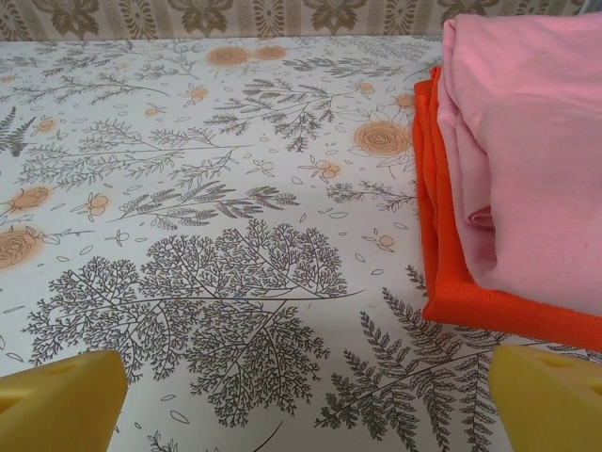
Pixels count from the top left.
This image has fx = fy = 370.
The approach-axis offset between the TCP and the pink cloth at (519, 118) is 109mm.
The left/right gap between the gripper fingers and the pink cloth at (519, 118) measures 103mm to the right.
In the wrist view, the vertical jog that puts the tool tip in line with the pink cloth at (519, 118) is 45mm up.
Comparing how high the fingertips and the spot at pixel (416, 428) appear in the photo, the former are higher.
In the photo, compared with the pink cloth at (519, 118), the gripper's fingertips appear lower.
